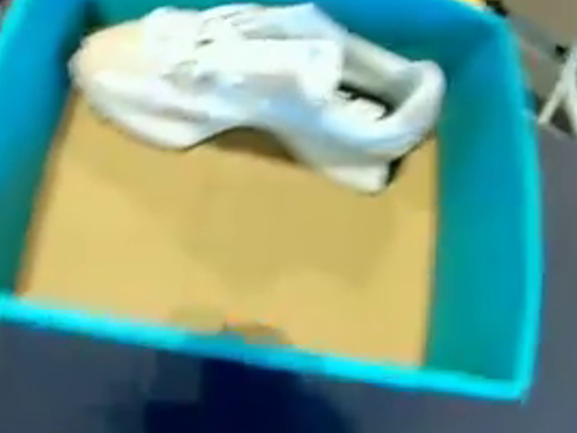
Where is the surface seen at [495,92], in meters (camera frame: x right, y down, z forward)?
(0.180, -0.112, 0.352)

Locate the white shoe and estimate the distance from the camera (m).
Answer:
[260,83], 0.302 m

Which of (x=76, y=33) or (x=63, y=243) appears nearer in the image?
(x=63, y=243)

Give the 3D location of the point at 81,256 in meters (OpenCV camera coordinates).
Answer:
(-0.164, 0.028, 0.335)

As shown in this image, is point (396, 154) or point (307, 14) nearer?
point (307, 14)

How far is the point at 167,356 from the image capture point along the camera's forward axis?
0.333 metres

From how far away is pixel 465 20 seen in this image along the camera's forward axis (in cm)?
35.3

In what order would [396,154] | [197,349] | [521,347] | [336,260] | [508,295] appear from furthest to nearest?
[336,260]
[396,154]
[508,295]
[521,347]
[197,349]

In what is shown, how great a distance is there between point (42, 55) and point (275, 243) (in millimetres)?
241

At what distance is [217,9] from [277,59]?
6.3 cm

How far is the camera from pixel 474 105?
15.25 inches

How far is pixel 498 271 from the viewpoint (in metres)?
0.314

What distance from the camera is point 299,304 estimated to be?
14.40 inches

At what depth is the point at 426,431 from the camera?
14.47 inches

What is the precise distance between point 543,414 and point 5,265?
1.759 ft

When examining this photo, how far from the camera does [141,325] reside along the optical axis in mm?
206

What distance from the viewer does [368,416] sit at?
358 mm

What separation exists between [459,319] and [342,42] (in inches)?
9.18
